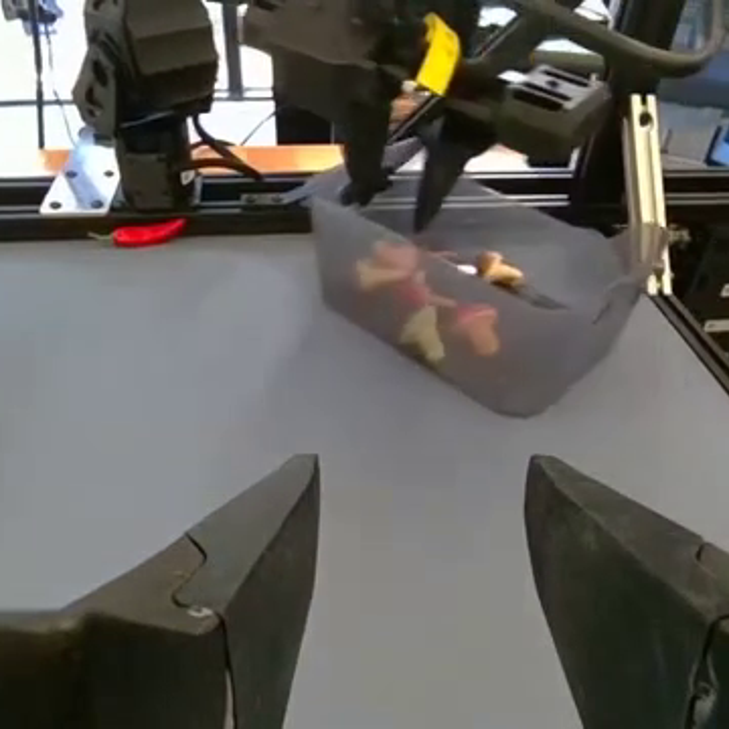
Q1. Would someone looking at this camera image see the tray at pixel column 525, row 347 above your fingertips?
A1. Yes.

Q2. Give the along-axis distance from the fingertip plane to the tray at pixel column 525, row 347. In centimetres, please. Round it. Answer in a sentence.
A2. Moving straight along its axis, the tool tip reaches the level of the tray at pixel column 525, row 347 after 22 centimetres.

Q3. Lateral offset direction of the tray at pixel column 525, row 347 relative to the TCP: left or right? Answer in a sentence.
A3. The tray at pixel column 525, row 347 lies to the gripper's right.

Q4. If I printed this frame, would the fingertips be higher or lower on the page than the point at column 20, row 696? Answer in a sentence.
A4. The fingertips are higher in the frame.

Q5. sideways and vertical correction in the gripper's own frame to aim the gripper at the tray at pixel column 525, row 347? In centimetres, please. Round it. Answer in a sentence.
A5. To center the tray at pixel column 525, row 347 on the tool axis, the gripper moves 7 centimetres to the right and 5 centimetres down.

